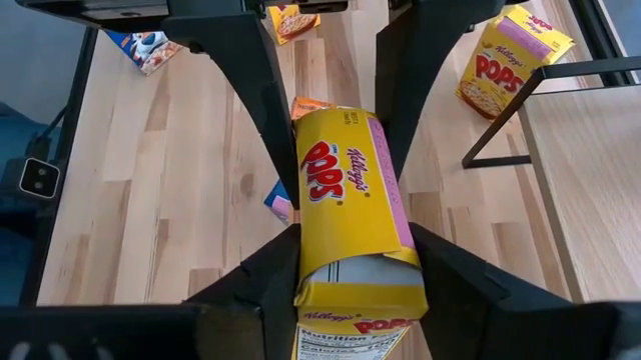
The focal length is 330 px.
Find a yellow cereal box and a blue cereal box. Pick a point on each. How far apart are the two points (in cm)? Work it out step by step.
Yellow cereal box: pixel (522, 45), depth ≈ 31.2 cm
Blue cereal box: pixel (147, 48), depth ≈ 45.6 cm
Difference in the image plane ≈ 44.6 cm
Depth difference = 45.6 - 31.2 = 14.4 cm
Distance = √(difference in the image plane² + depth difference²) = √(44.6² + 14.4²) = 46.9 cm
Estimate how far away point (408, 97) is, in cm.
11.7
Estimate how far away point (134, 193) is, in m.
0.42
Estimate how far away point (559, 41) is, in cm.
30.3
